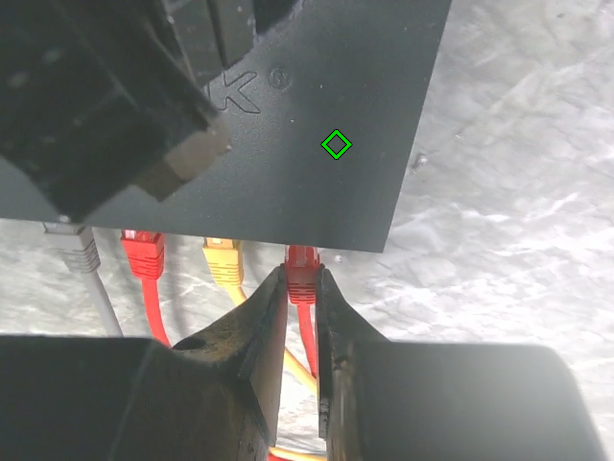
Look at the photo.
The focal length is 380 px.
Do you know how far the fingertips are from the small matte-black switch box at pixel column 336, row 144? 2.5 inches
